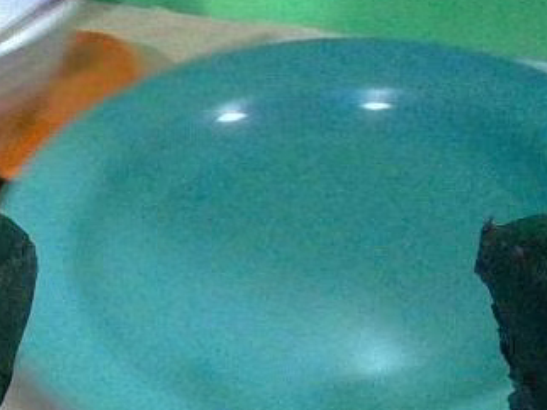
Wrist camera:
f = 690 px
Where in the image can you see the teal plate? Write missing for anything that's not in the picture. (366, 243)
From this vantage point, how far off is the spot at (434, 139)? About 285 mm
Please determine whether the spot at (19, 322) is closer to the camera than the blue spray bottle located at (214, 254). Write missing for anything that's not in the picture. missing
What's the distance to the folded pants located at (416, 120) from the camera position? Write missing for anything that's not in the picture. missing
